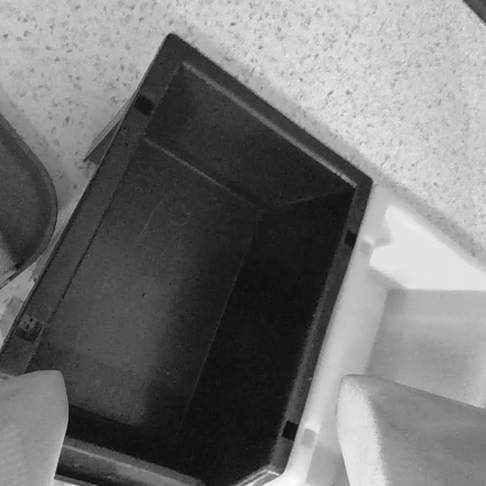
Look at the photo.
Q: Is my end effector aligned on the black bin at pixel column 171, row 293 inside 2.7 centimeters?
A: no
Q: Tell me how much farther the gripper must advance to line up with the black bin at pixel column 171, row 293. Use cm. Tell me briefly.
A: About 13.3 centimeters along the axis.
